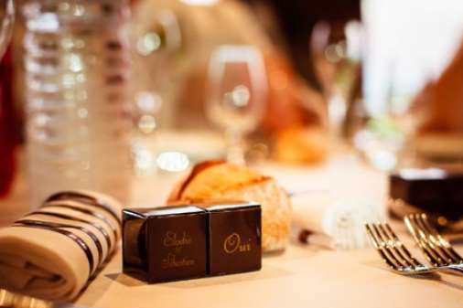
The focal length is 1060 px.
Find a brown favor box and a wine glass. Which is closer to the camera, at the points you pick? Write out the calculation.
Brown favor box: pixel (192, 240), depth ≈ 78.7 cm
Wine glass: pixel (337, 67), depth ≈ 153.0 cm
Compare the depths: 78.7 < 153.0
Closer to the camera: brown favor box
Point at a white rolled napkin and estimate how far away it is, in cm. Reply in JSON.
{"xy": [332, 219], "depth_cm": 89.8}
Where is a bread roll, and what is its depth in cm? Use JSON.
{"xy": [239, 189], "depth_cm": 86.7}
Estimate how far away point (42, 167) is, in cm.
100.7
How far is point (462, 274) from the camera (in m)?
0.810
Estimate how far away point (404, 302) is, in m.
0.755
